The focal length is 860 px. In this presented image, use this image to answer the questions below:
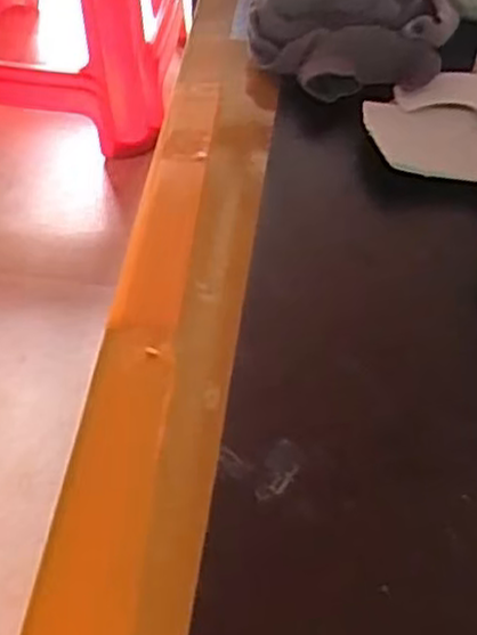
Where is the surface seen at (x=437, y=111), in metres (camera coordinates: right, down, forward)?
(0.082, -0.086, 0.353)

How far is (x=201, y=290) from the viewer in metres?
0.308

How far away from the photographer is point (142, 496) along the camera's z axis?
261mm

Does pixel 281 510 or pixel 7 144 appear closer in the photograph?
pixel 281 510

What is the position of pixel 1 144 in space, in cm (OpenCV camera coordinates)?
(-39.6, -29.0, 142.3)

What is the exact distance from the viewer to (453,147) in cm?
34.5

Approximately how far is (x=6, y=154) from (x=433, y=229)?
47.90 inches

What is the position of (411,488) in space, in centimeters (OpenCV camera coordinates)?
(5.2, 5.2, 26.3)

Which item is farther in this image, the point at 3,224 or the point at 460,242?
the point at 3,224

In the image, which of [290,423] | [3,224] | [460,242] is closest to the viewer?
[290,423]

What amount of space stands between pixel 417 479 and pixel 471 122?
0.160 meters

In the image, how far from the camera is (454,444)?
0.893 feet

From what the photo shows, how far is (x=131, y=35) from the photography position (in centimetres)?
135.1

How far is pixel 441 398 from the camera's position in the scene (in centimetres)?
28.2

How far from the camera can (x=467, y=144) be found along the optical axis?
1.127 ft

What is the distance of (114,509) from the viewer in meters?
0.258

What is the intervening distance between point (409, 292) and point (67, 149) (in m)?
1.196

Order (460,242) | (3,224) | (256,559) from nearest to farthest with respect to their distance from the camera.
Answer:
(256,559) < (460,242) < (3,224)

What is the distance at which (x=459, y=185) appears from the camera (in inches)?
13.39

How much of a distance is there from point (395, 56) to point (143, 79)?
3.486ft

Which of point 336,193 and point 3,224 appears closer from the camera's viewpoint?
point 336,193

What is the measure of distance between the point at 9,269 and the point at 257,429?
3.615 feet

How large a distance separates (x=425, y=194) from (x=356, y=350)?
0.083 m
